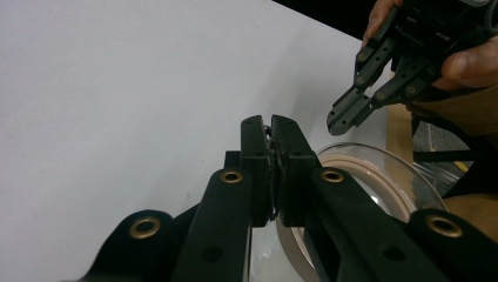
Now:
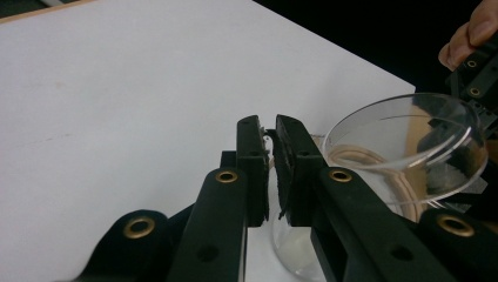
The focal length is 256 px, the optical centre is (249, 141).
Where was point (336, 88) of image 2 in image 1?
[307, 64]
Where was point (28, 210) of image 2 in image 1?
out of view
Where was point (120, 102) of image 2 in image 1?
[36, 117]
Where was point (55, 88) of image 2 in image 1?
out of view
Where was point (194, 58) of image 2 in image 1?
[134, 46]
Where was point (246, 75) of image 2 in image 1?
[201, 61]
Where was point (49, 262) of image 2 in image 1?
out of view
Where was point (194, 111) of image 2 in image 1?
[138, 115]
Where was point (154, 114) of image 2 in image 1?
[85, 127]
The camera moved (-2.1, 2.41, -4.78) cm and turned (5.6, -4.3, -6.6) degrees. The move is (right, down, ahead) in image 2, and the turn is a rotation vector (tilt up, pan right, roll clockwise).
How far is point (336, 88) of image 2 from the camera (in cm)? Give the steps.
Same point in image 1: (307, 64)
Lens distortion: small
Without the rotation = (307, 64) rotated by (-5.6, 4.3, 6.6) degrees = (333, 97)
Disparity in y = 97 - 88 = 9 px, too small to triangulate
Depth ≈ 42.0 cm
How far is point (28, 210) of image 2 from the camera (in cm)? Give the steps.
Same point in image 1: out of view, so can't triangulate
Depth ≈ 18.8 cm
